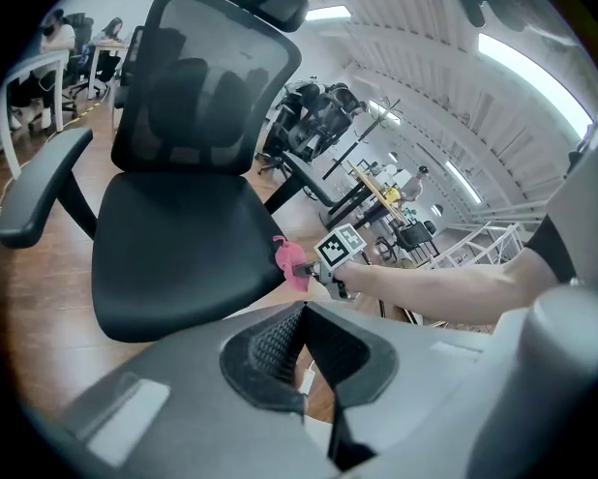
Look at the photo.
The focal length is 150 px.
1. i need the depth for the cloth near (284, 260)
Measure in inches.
16 in
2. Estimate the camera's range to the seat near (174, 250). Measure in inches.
10 in
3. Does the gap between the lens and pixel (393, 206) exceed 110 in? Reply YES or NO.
NO
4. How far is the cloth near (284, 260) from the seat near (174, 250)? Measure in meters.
0.27 m
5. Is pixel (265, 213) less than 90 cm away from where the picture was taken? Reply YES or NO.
YES
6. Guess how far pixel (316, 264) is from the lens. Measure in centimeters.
33 cm
